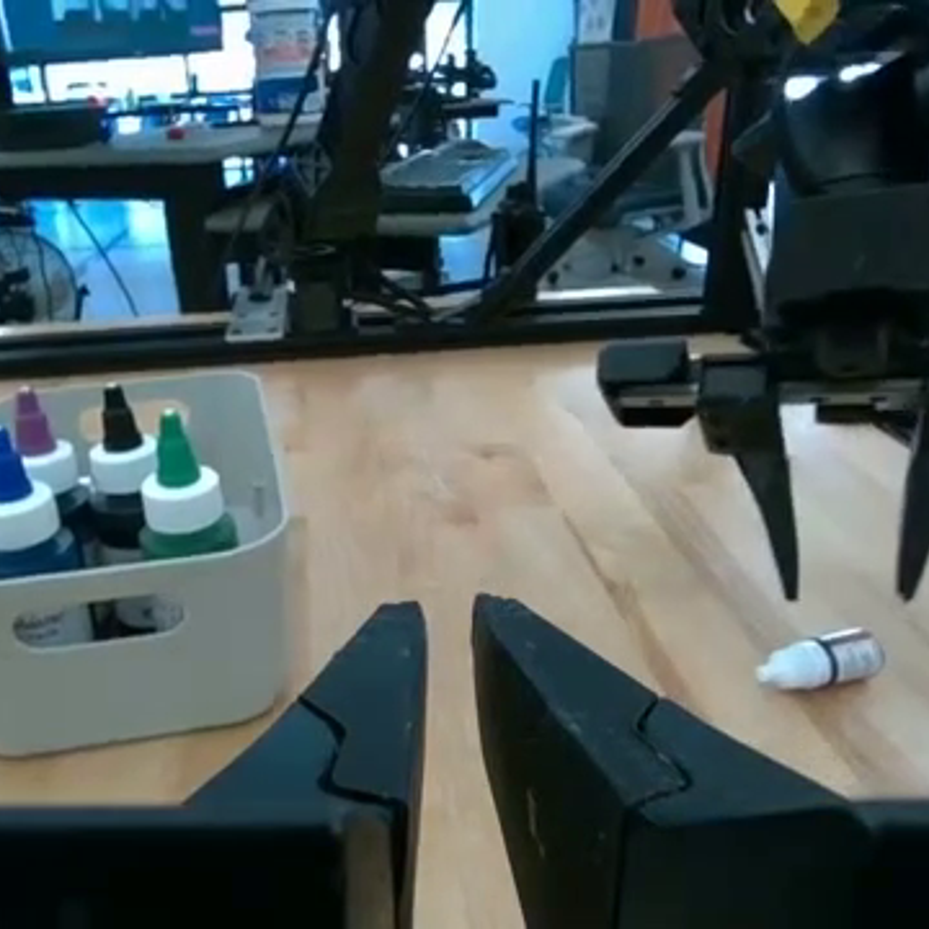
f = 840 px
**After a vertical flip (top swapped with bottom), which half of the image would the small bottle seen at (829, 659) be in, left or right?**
right

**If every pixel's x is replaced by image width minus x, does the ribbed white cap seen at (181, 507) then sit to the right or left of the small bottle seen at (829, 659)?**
right

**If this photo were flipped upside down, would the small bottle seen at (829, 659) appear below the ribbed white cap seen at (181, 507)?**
no

